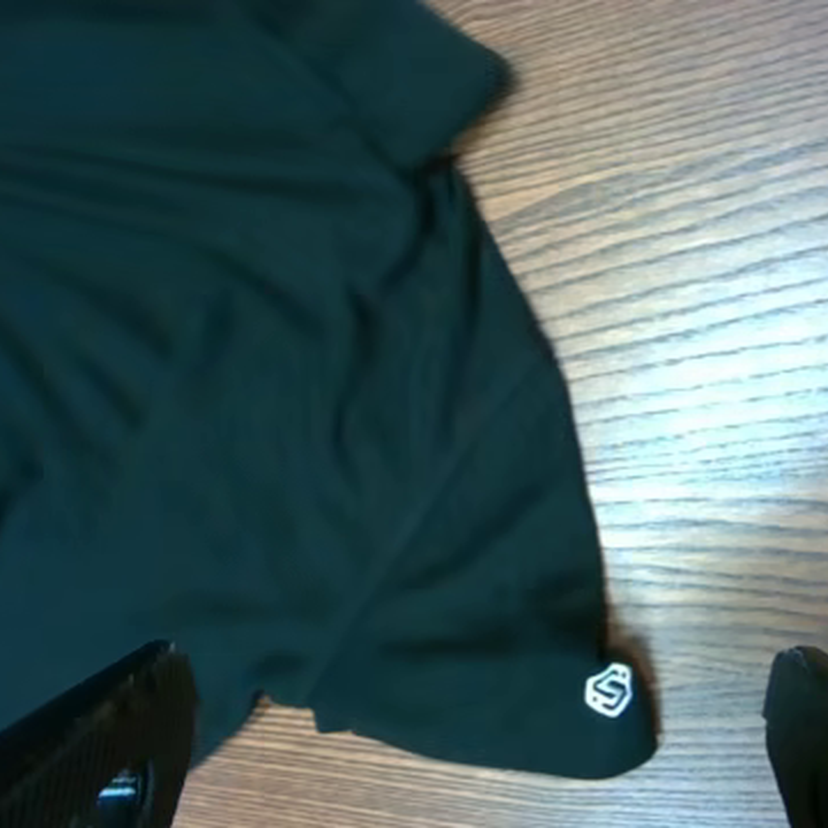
Looking at this frame, should the TCP go left to align with the black fabric at (166,394)?
Yes
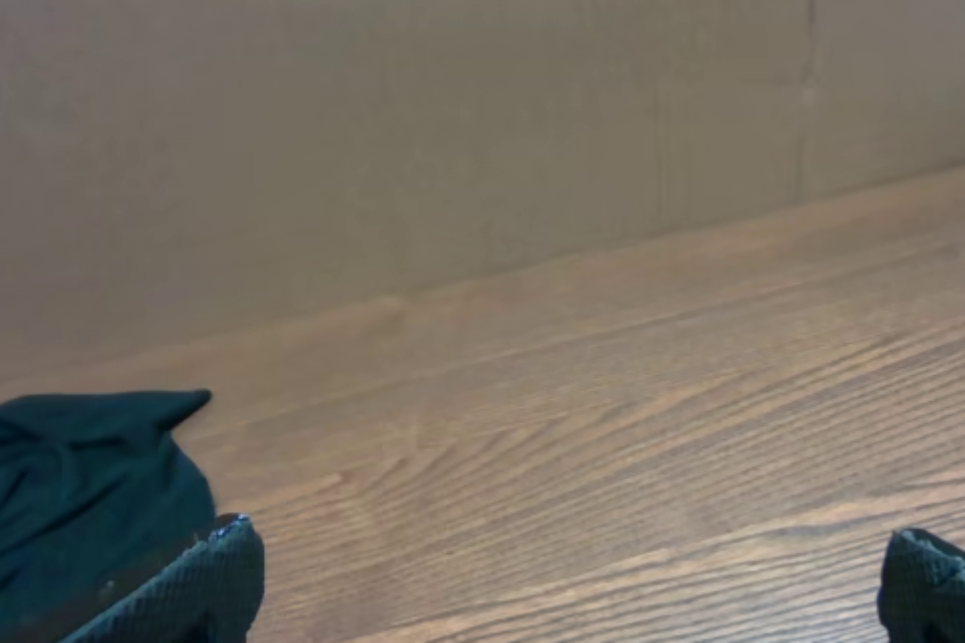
Looking at this frame, should the TCP go left to align with the black fabric at (69,487)?
Yes
